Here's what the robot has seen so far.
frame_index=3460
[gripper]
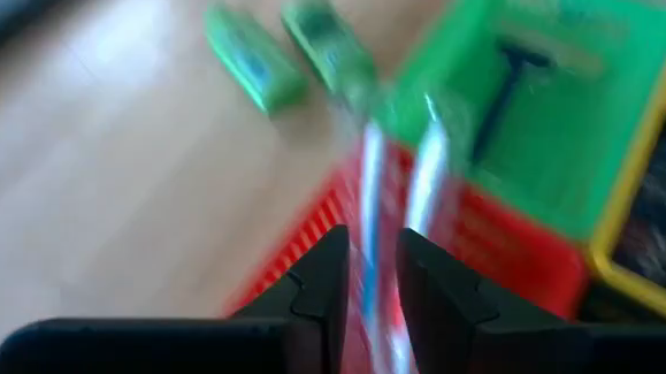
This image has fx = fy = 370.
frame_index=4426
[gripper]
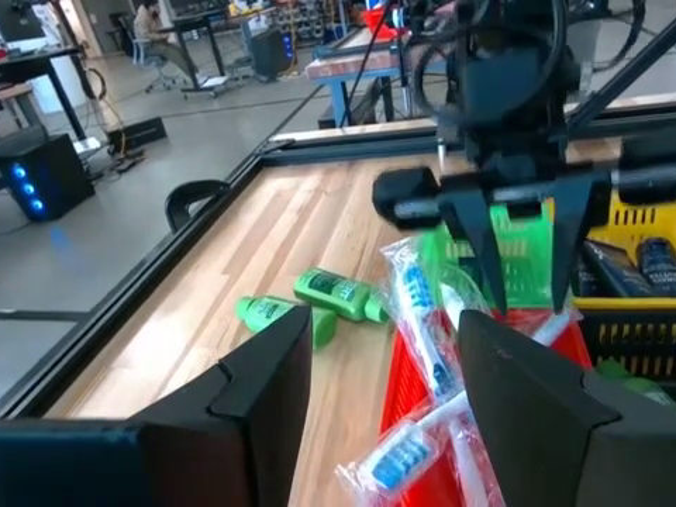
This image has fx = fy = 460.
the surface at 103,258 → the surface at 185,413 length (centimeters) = 294.5
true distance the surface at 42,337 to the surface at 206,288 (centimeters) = 200.6
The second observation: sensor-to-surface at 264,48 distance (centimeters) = 513.9
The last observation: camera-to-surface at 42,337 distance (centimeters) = 208.2
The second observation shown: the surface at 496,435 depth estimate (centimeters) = 8.6
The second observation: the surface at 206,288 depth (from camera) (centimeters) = 50.9
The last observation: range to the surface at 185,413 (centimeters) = 6.0
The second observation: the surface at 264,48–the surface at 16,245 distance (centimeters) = 332.3
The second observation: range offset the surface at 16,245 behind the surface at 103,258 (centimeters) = 41.7
